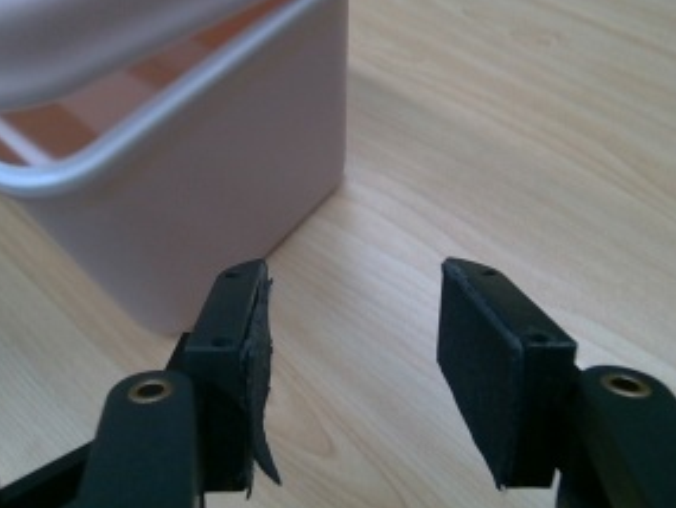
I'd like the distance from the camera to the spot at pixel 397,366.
24.9 cm
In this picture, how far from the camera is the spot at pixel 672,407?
6.5 cm
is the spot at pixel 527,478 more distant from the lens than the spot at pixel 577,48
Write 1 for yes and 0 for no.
0
